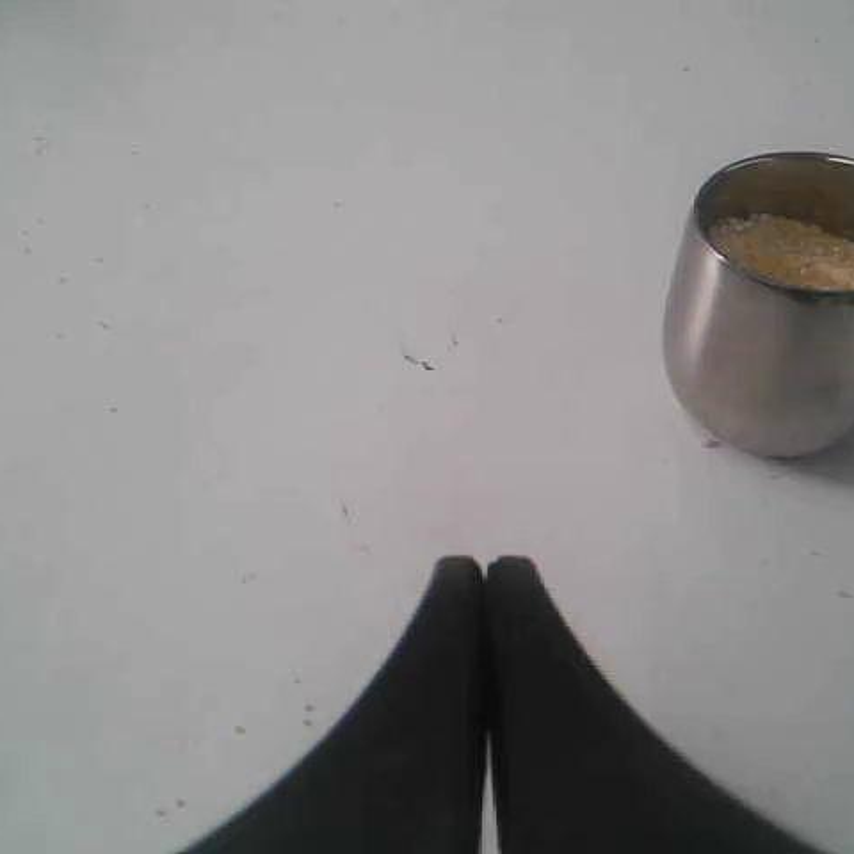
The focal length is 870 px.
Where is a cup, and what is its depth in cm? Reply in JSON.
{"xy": [799, 305], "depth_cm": 22.2}
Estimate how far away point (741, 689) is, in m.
0.227
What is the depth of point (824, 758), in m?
0.214
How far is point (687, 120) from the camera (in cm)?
42.0
